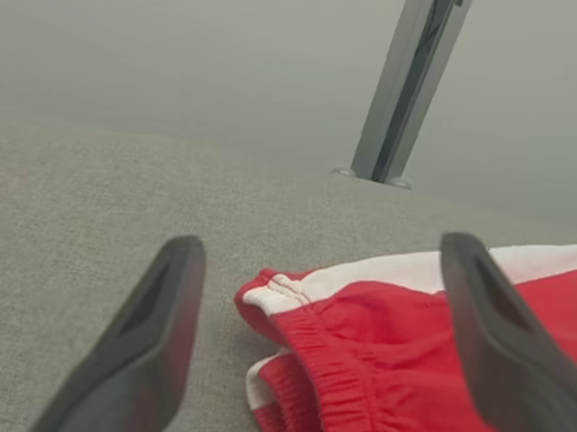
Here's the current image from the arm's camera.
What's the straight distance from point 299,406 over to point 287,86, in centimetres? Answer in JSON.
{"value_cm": 55.5}
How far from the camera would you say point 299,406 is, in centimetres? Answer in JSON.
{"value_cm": 20.3}
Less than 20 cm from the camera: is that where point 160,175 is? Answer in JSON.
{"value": false}
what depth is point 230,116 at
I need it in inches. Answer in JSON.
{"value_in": 29.0}
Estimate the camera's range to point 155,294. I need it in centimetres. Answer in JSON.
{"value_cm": 9.3}
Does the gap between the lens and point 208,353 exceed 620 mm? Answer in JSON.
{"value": false}
